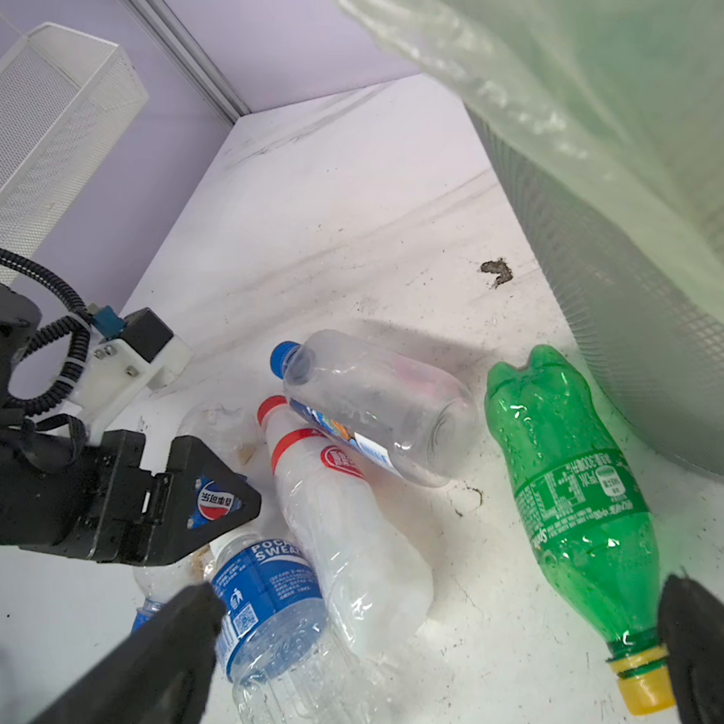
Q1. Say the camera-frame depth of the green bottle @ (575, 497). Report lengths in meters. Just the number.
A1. 0.217

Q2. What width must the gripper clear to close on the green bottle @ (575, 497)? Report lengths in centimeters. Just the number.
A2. 5.6

